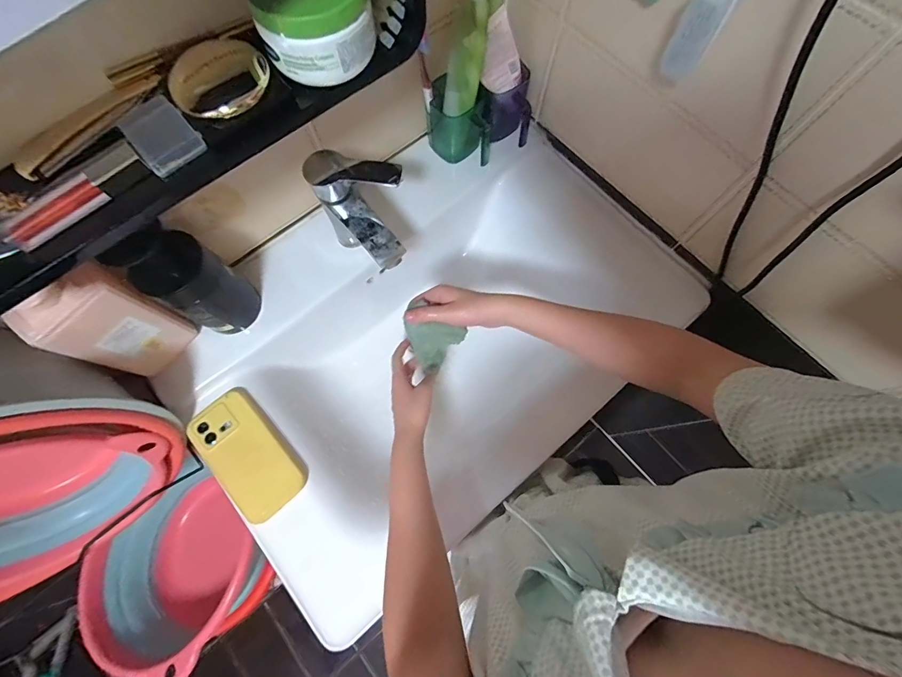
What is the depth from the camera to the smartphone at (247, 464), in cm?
52.0
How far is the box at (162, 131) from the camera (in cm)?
31.6
